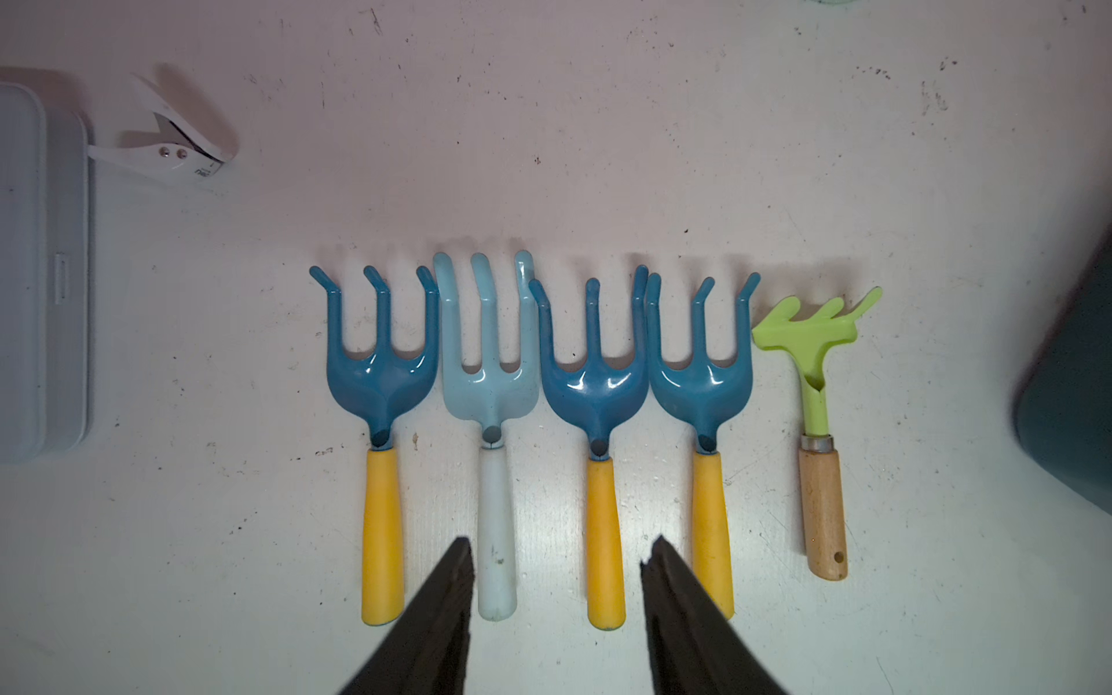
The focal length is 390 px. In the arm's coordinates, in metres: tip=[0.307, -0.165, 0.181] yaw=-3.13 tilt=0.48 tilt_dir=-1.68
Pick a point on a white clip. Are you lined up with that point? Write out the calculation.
White clip: pixel (171, 163)
Where the gripper would land: (540, 424)
Gap right in the image ≈ -0.216 m
Gap up in the image ≈ 0.151 m
Image right, in the arm's axes = (cos(yaw), sin(yaw)) = (cos(-3.13), sin(-3.13)) = (-1.000, -0.012)
Image up, in the arm's axes = (-sin(yaw), cos(yaw)) = (0.012, -1.000)
Move = gap right · image right + gap up · image up = -0.216 · (-1.000, -0.012) + 0.151 · (0.012, -1.000) = (0.218, -0.148) m
Goal = tip + move = (0.307, -0.165) + (0.218, -0.148) = (0.525, -0.313) m
Distance to move = √(0.218² + (-0.148)²) = 0.263 m
Lined up (within 0.02 m)? 0.263 ≥ 0.02, so no
